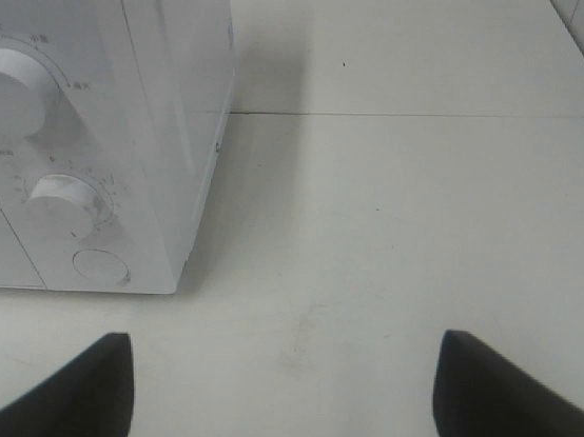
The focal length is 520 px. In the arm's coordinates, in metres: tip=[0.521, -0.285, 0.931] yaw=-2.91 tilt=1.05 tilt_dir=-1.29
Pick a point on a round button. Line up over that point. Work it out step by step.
Round button: pixel (103, 267)
Going straight down, the gripper lands: below the picture
Gap right in the picture ≈ -0.126 m
Gap up in the picture ≈ 0.152 m
Picture right, in the arm's axes = (cos(yaw), sin(yaw)) = (cos(-2.91), sin(-2.91)) = (-0.973, -0.230)
Picture up, in the arm's axes = (-sin(yaw), cos(yaw)) = (0.230, -0.973)
Move = gap right × picture right + gap up × picture up = -0.126 × (-0.973, -0.230) + 0.152 × (0.230, -0.973) = (0.158, -0.119) m
New position = tip + move = (0.521, -0.285) + (0.158, -0.119) = (0.679, -0.404) m
Length of the move = √(0.158² + (-0.119)²) = 0.198 m
Lined up before the move (within 0.02 m)? 0.198 ≥ 0.02, so no
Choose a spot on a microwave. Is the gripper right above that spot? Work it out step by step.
Microwave: pixel (89, 105)
Going straight down, the gripper lands: below the picture
Gap right in the picture ≈ -0.095 m
Gap up in the picture ≈ 0.159 m
Picture right, in the arm's axes = (cos(yaw), sin(yaw)) = (cos(-2.91), sin(-2.91)) = (-0.973, -0.230)
Picture up, in the arm's axes = (-sin(yaw), cos(yaw)) = (0.230, -0.973)
Move = gap right × picture right + gap up × picture up = -0.095 × (-0.973, -0.230) + 0.159 × (0.230, -0.973) = (0.129, -0.133) m
New position = tip + move = (0.521, -0.285) + (0.129, -0.133) = (0.650, -0.418) m
Length of the move = √(0.129² + (-0.133)²) = 0.185 m
Lined up (within 0.02 m)? 0.185 ≥ 0.02, so no
